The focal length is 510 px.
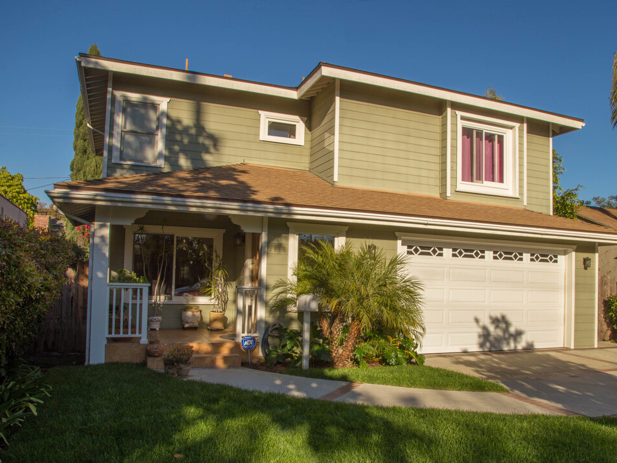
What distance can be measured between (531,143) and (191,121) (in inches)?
318

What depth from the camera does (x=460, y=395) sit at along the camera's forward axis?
21.1 ft

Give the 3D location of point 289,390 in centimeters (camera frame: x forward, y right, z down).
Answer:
(643, -24, 200)

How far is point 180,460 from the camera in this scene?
3902 mm

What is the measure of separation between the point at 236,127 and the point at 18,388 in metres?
7.11

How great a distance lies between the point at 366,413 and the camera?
5.22 meters

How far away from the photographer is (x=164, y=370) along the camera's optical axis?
7.26m

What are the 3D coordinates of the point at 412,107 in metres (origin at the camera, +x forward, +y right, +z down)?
(11.34, 2.35, -2.80)

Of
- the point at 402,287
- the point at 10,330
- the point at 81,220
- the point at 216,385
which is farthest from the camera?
the point at 81,220

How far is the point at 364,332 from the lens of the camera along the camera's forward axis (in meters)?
8.48

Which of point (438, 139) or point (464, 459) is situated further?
point (438, 139)

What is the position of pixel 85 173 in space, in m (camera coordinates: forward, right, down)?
(23.28, -9.98, -2.61)

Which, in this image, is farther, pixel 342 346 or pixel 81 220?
pixel 81 220

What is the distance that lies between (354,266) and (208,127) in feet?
15.7

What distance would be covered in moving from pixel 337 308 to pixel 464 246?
12.0 feet

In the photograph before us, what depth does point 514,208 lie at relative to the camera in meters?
11.8

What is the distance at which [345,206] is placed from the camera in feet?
28.7

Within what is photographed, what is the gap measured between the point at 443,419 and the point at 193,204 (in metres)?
4.81

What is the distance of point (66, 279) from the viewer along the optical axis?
32.8ft

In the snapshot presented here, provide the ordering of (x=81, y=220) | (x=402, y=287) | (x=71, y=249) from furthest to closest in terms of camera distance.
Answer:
(x=71, y=249) > (x=81, y=220) > (x=402, y=287)

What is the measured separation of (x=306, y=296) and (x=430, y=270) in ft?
10.5

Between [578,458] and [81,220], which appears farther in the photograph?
[81,220]

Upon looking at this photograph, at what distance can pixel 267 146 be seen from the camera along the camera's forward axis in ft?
36.9
